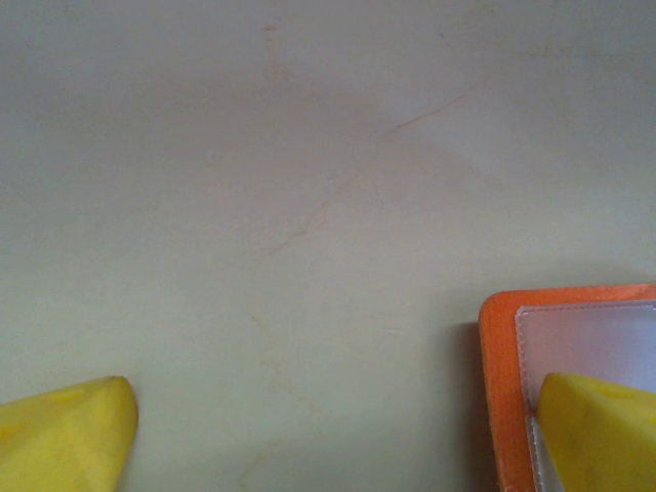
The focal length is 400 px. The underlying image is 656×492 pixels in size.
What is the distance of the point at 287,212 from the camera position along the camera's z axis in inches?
4.19

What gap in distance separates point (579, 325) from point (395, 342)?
5.4 centimetres

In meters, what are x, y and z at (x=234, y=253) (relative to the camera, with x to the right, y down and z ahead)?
(-0.024, 0.002, 0.103)

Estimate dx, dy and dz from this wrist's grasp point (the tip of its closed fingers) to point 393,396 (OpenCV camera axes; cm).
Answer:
(1.6, 0.5, 1.4)

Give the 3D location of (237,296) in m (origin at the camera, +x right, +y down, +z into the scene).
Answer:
(-0.023, 0.013, 0.102)

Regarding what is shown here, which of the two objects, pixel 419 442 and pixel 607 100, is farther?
pixel 607 100

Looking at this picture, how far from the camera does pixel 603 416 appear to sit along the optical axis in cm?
7.2

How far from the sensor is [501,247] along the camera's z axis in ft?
0.389

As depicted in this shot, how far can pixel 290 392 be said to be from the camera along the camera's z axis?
0.102 m

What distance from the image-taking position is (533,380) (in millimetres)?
109

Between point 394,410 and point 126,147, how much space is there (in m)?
0.097

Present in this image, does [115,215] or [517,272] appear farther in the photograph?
[517,272]

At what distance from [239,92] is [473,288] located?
8.4cm

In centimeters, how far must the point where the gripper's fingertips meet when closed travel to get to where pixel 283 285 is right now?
3.0

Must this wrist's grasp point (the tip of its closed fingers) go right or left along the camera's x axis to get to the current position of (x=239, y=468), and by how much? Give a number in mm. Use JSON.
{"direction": "left", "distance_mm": 23}

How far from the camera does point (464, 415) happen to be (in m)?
0.111

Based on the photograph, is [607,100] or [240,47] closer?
[240,47]

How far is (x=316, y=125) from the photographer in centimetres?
11.0

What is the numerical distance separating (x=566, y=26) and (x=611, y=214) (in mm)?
64

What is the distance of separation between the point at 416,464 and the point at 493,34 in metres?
0.129

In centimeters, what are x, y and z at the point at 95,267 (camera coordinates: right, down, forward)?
(-5.6, 0.5, 9.6)

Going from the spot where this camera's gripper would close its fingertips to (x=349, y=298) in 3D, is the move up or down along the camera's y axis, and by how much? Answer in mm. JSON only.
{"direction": "up", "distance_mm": 21}

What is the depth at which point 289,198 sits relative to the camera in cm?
10.7

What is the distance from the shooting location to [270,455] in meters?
0.100

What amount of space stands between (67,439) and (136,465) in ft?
0.089
